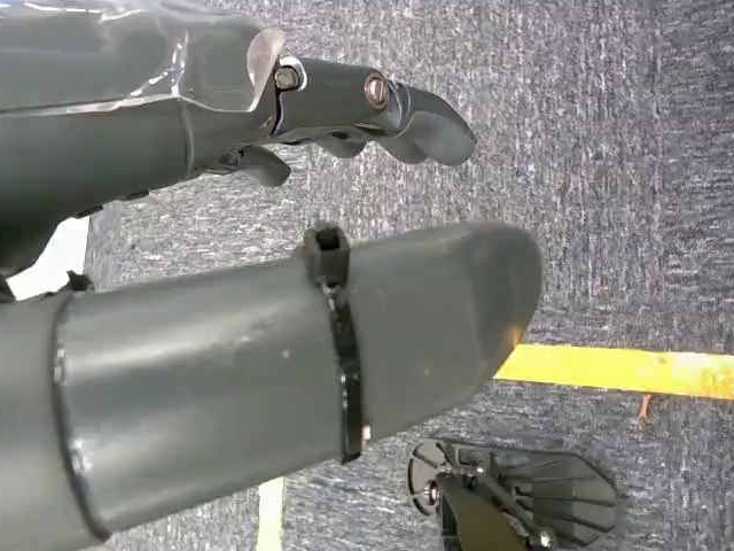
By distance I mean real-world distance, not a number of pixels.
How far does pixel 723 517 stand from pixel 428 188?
0.456m

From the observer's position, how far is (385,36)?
0.696 meters

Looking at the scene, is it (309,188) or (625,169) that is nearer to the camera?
(625,169)

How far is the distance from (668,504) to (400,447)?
0.288 m

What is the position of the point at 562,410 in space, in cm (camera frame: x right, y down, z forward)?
(21.0, 14.6, 53.5)

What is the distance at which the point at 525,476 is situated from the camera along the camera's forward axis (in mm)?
534

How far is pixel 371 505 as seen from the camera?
2.109ft

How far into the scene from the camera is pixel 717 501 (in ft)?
1.517

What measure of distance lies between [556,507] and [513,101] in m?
0.461

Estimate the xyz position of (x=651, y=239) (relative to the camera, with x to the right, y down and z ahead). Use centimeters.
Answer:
(29.2, -3.7, 51.1)

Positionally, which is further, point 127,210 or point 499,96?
point 127,210

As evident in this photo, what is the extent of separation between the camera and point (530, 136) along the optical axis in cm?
58.3

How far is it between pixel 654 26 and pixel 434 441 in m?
0.522

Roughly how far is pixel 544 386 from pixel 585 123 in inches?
11.67

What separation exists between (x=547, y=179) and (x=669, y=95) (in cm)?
14.3

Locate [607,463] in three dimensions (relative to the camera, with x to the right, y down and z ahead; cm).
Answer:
(24.6, 19.3, 50.8)

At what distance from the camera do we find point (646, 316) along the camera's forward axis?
0.506 m

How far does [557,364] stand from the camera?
1.778ft

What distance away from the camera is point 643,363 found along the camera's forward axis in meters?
0.503

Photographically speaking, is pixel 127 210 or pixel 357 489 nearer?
pixel 357 489

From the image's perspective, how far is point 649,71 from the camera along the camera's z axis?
53.2cm
